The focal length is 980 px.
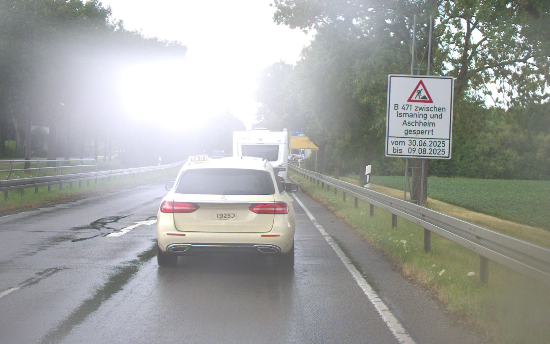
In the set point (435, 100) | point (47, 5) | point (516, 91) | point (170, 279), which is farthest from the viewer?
point (47, 5)

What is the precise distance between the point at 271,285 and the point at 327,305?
69.7 inches

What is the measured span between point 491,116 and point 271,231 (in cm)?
2284

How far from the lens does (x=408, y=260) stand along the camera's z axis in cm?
1363

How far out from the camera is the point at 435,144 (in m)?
29.8

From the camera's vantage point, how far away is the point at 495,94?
33.2 meters

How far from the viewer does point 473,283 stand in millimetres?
10949

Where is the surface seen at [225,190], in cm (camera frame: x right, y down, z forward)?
(-59, 27, 1219)

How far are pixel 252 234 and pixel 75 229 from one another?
8.27 metres

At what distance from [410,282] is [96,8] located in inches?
2602

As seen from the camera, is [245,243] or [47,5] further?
[47,5]

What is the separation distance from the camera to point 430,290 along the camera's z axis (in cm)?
1116

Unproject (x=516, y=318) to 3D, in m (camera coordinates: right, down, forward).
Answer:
(2.17, 1.33, 8.78)

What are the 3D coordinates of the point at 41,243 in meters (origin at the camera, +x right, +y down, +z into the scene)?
(-3.96, 1.27, 16.76)

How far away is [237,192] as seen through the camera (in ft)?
39.9

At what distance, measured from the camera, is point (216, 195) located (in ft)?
39.8

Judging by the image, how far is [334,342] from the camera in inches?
318

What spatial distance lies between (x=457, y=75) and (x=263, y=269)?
77.8 feet

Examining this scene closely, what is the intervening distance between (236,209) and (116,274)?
175 cm

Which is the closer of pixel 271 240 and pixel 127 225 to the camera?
pixel 271 240

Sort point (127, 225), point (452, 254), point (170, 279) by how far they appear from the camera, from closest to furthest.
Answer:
point (170, 279), point (452, 254), point (127, 225)

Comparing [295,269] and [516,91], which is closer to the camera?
[295,269]

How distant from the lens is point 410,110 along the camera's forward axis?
29.8 m
